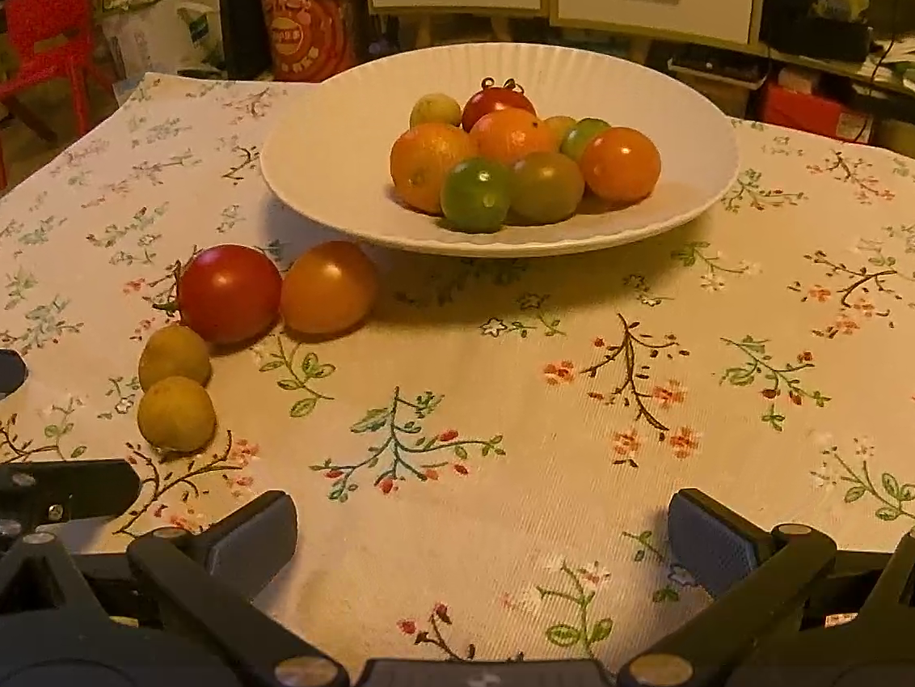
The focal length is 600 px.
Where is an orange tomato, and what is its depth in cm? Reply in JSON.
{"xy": [327, 289], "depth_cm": 20.2}
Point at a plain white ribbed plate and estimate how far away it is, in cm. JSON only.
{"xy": [324, 163], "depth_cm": 25.1}
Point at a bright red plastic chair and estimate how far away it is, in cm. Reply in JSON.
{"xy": [47, 47], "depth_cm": 115.7}
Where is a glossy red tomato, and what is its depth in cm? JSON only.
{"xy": [230, 292], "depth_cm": 19.9}
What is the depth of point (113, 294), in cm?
24.2
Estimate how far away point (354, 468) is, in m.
0.172
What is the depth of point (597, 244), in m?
0.180
